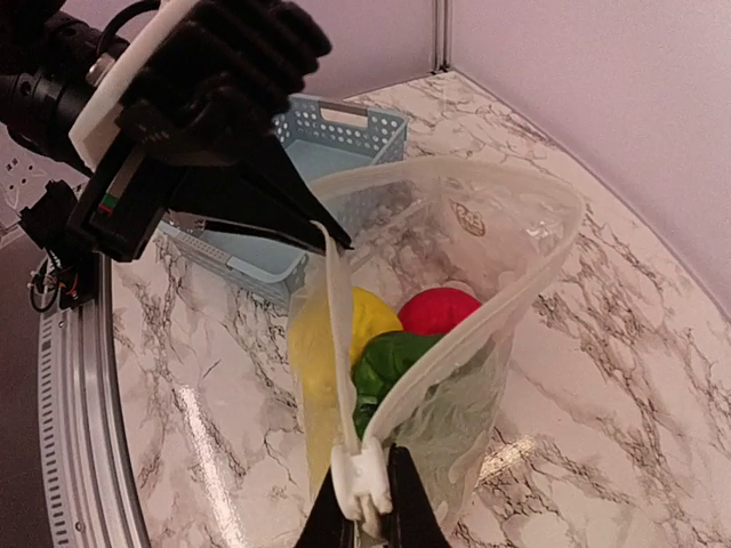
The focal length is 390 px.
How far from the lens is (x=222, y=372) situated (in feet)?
1.271

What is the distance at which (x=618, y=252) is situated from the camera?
42.7 centimetres

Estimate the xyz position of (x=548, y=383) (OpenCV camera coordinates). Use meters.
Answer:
(0.190, 0.110, 0.347)

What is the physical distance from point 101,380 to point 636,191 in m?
0.761

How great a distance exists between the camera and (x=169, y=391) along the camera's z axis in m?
0.379

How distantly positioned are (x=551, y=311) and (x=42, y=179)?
25.01 inches

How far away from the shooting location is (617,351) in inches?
13.92

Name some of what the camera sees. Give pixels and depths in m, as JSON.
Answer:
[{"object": "white slider", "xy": [364, 478], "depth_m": 0.072}]

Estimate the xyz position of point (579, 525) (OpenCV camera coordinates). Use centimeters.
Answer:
(20.0, 22.7, 26.1)

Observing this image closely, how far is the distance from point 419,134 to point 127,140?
545mm

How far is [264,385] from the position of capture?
37.6cm

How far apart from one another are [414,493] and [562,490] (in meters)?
0.316

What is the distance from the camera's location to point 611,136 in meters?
0.475

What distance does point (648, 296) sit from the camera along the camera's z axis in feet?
1.266

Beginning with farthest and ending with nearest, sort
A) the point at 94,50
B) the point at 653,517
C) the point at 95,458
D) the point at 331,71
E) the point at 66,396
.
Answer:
the point at 331,71 → the point at 66,396 → the point at 95,458 → the point at 653,517 → the point at 94,50

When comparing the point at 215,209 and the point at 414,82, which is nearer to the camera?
the point at 215,209

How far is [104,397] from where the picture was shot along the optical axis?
37.7cm

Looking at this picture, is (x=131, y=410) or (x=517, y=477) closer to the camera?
(x=517, y=477)
